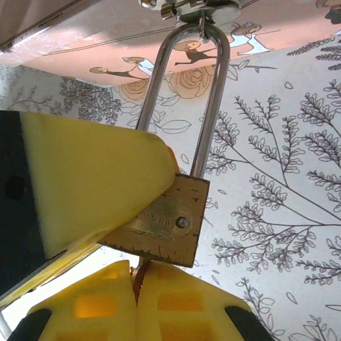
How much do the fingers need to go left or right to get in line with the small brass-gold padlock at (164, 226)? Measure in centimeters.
0.7 cm to the right

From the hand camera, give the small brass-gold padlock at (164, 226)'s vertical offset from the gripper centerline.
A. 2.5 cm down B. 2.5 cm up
B

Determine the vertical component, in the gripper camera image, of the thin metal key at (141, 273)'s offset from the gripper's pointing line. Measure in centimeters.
1.1 cm up

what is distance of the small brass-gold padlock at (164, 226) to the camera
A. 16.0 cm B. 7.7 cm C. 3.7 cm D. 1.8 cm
B

